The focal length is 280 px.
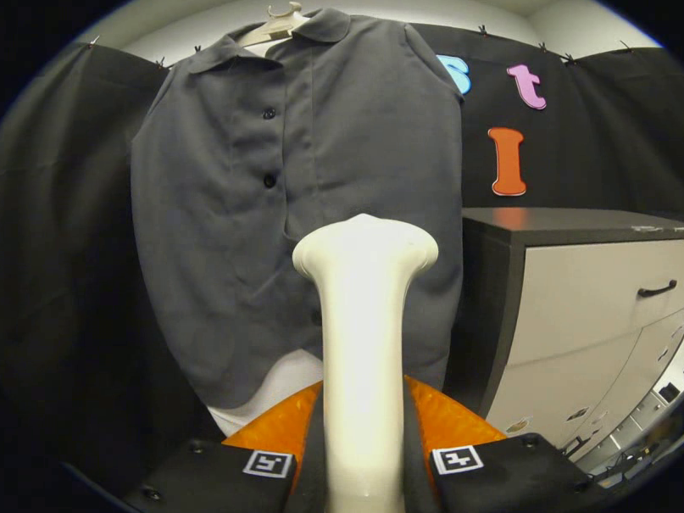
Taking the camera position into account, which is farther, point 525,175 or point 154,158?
point 525,175

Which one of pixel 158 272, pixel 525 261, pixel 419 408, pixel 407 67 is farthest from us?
pixel 158 272

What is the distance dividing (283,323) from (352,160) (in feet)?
0.756

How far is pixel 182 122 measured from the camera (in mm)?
290

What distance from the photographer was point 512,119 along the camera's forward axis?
844mm

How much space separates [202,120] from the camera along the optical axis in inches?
11.38

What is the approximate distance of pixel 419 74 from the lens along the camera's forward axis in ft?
0.877

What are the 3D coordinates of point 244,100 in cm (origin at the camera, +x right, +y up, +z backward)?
(-12.6, 22.5, -28.2)

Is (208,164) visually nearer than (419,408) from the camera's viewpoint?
No

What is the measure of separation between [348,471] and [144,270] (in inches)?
15.41

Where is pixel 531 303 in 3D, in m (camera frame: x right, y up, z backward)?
(0.186, -0.052, -0.223)

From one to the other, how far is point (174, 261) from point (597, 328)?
563 mm

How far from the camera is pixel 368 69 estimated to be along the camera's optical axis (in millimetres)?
270

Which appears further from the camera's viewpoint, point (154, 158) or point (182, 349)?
point (182, 349)

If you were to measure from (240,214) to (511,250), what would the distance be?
28.9 cm

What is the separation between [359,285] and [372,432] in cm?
7.7

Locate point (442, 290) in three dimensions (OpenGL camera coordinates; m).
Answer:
(0.106, -0.041, -0.278)

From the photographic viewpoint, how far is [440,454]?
0.195ft

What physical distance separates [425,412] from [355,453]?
0.118 ft

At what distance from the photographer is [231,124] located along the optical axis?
0.289 meters

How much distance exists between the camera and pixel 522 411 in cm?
27.8

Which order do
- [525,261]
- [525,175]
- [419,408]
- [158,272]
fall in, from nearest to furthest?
[419,408]
[525,261]
[158,272]
[525,175]

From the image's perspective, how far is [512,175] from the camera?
907 mm
